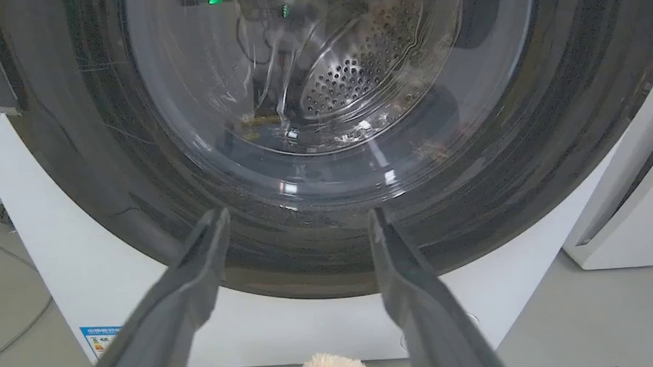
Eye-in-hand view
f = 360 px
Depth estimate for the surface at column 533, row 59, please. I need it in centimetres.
Roughly 28.6 cm.
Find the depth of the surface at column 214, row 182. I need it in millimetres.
The depth is 325 mm.
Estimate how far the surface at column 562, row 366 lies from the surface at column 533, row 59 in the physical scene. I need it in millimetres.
I get 544 mm.
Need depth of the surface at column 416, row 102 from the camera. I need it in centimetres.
Close to 35.3 cm.
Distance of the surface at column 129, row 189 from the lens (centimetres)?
Its depth is about 28.8 cm.
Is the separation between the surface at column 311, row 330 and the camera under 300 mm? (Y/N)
N
